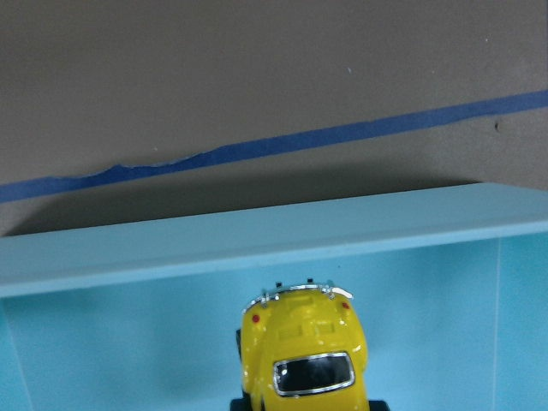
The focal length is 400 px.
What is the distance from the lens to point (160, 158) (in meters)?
0.226

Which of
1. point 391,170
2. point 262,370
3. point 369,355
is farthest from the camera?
point 369,355

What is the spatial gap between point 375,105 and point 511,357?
0.190m

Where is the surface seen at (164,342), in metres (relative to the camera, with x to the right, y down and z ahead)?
(-0.069, 0.087, 0.250)

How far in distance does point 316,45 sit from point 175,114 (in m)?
0.087

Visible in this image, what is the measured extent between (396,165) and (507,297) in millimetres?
116

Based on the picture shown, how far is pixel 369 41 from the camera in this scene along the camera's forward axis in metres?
0.220

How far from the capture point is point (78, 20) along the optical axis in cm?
20.7

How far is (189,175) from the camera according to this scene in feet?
0.754

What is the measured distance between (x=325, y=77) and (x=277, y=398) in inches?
6.55

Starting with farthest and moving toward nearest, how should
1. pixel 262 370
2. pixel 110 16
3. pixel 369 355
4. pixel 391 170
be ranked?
1. pixel 369 355
2. pixel 391 170
3. pixel 110 16
4. pixel 262 370

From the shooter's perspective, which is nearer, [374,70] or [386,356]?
[374,70]

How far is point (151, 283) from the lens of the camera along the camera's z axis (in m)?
0.241

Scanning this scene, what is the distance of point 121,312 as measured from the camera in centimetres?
24.3

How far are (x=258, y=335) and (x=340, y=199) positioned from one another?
120 mm

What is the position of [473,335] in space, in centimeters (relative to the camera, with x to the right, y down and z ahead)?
(13.4, 8.8, 26.5)

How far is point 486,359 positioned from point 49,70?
0.326 meters

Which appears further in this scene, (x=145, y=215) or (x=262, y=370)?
(x=145, y=215)

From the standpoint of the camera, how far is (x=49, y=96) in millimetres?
214

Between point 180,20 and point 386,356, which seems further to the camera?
point 386,356

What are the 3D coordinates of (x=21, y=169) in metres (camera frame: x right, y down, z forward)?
(-0.142, -0.020, 0.221)

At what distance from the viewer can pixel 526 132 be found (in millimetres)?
239

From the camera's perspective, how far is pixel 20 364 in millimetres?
245
